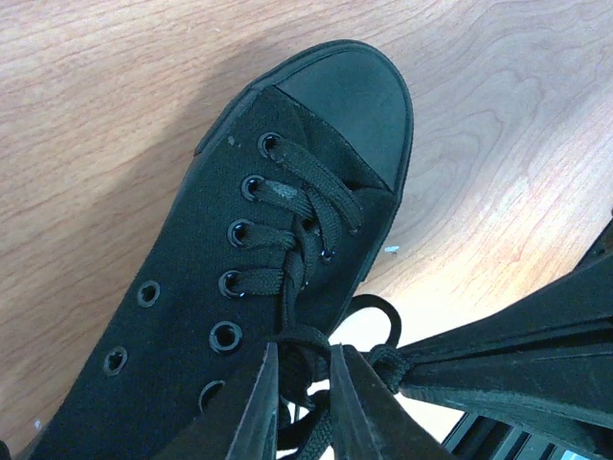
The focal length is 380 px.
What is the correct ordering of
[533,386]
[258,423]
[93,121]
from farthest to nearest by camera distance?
[93,121] → [533,386] → [258,423]

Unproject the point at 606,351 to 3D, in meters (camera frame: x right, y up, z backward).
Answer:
(0.074, -0.029, -0.091)

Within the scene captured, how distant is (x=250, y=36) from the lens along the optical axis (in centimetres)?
17.3

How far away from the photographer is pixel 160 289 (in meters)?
0.11

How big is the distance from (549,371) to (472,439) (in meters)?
0.18

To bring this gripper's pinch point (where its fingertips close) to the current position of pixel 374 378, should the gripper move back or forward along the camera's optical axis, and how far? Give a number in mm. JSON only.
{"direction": "back", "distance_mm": 24}

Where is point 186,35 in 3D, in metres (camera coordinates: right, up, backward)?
(-0.050, 0.084, -0.160)

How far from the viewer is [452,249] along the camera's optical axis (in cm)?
23.1

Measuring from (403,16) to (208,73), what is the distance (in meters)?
0.13

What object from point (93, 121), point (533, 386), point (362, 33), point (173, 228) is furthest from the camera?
point (362, 33)

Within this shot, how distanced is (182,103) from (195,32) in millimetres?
33

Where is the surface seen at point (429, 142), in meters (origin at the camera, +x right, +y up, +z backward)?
(0.076, 0.054, -0.225)

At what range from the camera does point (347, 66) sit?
0.474 ft

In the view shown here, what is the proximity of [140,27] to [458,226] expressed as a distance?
20.0cm

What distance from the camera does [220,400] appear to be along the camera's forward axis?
0.06m

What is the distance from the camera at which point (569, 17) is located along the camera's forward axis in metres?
0.30

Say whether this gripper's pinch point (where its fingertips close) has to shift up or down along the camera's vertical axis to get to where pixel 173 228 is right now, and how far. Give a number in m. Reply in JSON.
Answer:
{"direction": "up", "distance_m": 0.035}

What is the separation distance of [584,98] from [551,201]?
104 mm

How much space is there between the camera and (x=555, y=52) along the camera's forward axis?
0.29 meters

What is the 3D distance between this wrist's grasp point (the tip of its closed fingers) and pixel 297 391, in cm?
1.1

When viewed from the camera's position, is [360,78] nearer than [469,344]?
No

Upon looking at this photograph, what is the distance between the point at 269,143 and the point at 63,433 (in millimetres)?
105

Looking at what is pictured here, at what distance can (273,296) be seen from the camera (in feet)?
0.39

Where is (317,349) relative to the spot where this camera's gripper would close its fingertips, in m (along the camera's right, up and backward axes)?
(0.003, 0.004, -0.002)

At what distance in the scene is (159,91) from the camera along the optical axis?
15.4 centimetres

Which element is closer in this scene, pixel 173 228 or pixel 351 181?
pixel 173 228

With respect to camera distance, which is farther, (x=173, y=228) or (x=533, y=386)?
(x=173, y=228)
